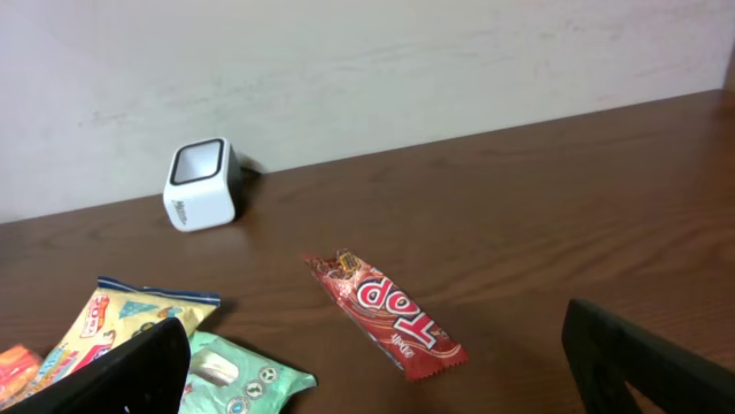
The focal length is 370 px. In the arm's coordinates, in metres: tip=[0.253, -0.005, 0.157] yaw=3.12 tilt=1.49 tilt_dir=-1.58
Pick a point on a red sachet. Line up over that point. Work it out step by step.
Red sachet: pixel (404, 331)
Where the gripper would land: below the picture
Gap right in the picture ≈ 0.003 m
Gap up in the picture ≈ 0.131 m
Picture right, in the arm's axes = (cos(yaw), sin(yaw)) = (cos(3.12), sin(3.12)) = (-1.000, 0.022)
Picture up, in the arm's axes = (-sin(yaw), cos(yaw)) = (-0.022, -1.000)
Move = gap right · picture right + gap up · picture up = 0.003 · (-1.000, 0.022) + 0.131 · (-0.022, -1.000) = (-0.006, -0.131) m
Goal = tip + move = (0.253, -0.005) + (-0.006, -0.131) = (0.247, -0.136) m
Distance to move = √((-0.006)² + (-0.131)²) = 0.131 m
Already lined up (within 0.02 m)? 0.131 ≥ 0.02, so no
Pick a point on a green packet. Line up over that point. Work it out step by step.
Green packet: pixel (241, 383)
Where the gripper would land: below the picture
Gap right in the picture ≈ -0.109 m
Gap up in the picture ≈ 0.095 m
Picture right, in the arm's axes = (cos(yaw), sin(yaw)) = (cos(3.12), sin(3.12)) = (-1.000, 0.022)
Picture up, in the arm's axes = (-sin(yaw), cos(yaw)) = (-0.022, -1.000)
Move = gap right · picture right + gap up · picture up = -0.109 · (-1.000, 0.022) + 0.095 · (-0.022, -1.000) = (0.107, -0.097) m
Goal = tip + move = (0.253, -0.005) + (0.107, -0.097) = (0.360, -0.102) m
Distance to move = √(0.107² + (-0.097)²) = 0.144 m
Already lined up (within 0.02 m)? 0.144 ≥ 0.02, so no
